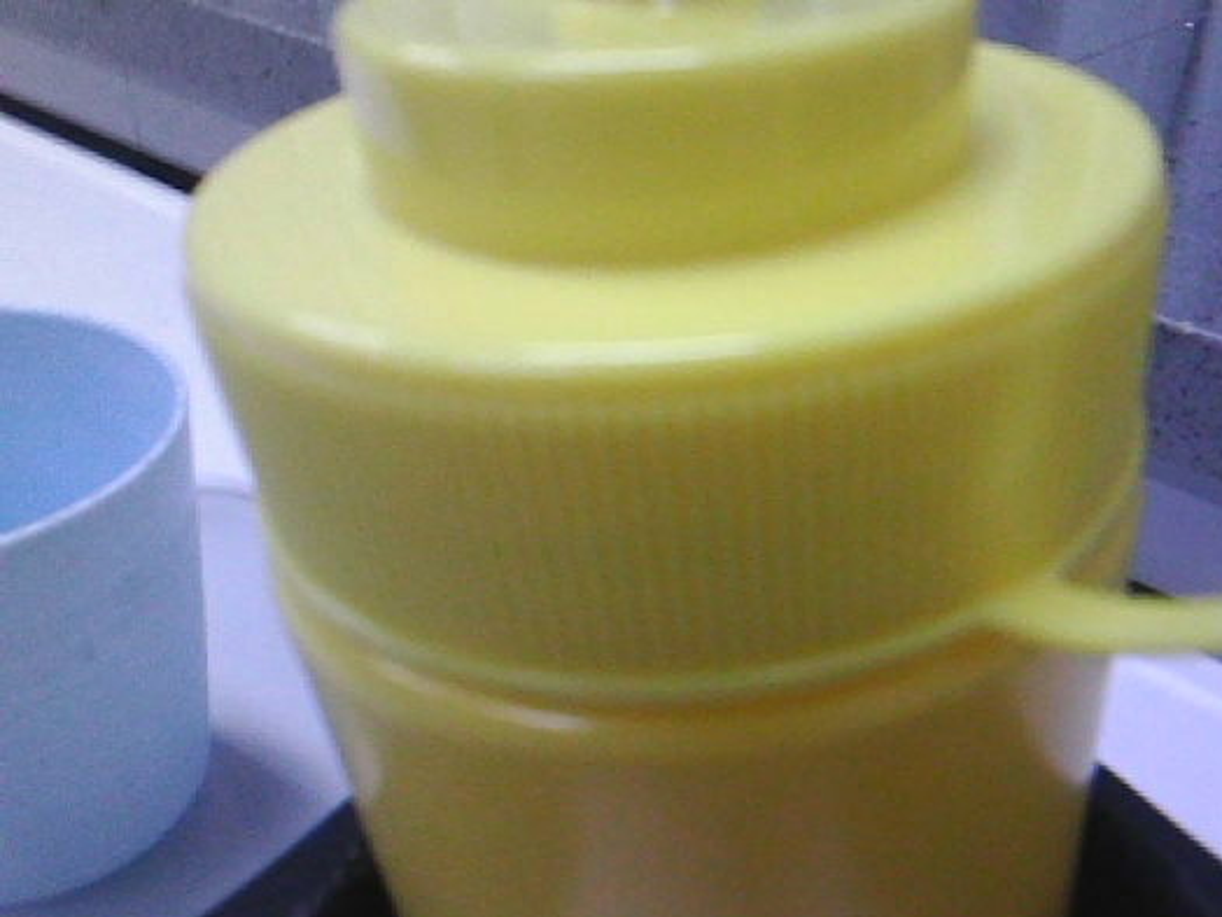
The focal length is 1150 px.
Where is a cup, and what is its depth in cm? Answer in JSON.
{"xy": [101, 570], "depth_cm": 16.7}
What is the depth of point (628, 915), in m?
0.072
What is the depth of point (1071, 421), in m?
0.065
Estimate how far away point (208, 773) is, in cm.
22.8
